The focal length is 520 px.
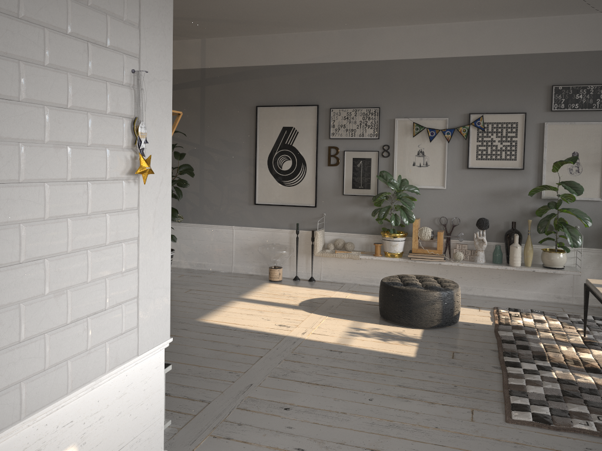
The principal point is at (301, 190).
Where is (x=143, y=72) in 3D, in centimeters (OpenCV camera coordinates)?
(-63, -47, 208)

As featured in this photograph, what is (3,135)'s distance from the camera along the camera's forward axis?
1475 millimetres

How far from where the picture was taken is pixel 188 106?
22.4 ft

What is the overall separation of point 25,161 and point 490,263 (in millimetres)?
4965

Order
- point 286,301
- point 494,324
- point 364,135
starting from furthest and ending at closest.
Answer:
point 364,135, point 286,301, point 494,324

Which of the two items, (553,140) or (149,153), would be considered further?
(553,140)

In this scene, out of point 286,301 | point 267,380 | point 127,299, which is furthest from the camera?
point 286,301

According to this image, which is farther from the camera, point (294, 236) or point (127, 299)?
point (294, 236)

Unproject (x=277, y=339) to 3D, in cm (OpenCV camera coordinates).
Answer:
(-19, 119, 414)

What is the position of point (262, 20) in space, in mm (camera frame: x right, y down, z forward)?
(-429, -1892, 5793)

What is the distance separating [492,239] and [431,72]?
1972 millimetres

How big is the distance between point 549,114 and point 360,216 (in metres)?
2.31

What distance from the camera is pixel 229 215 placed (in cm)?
669

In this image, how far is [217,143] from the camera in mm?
6700

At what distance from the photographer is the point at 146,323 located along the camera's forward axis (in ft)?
7.08

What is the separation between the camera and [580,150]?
17.6ft

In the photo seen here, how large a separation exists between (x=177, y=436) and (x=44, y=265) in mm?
1429

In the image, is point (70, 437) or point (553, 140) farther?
point (553, 140)

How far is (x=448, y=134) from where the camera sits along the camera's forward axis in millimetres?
5750

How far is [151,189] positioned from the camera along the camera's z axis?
216cm

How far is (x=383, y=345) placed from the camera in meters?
4.06

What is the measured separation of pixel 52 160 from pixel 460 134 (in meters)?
4.87

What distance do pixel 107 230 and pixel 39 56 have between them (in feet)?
2.14
